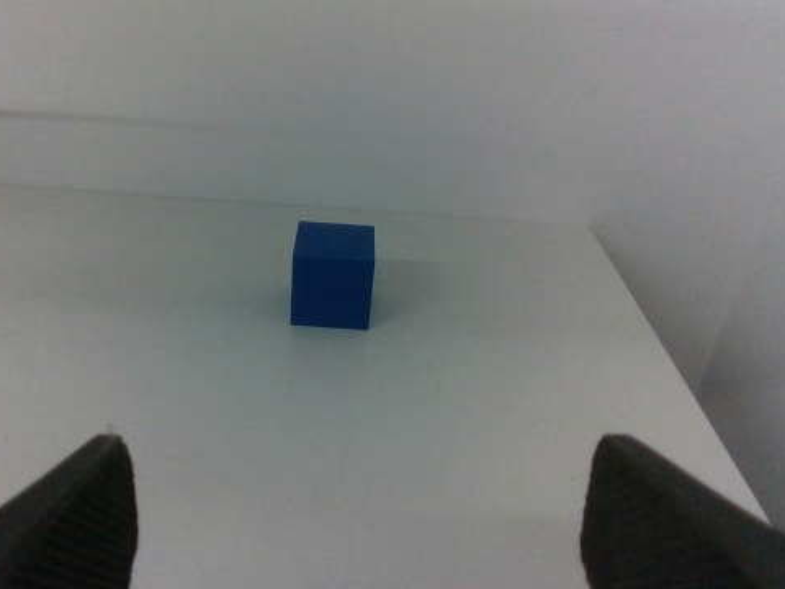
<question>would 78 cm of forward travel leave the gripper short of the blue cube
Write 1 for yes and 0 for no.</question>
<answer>0</answer>
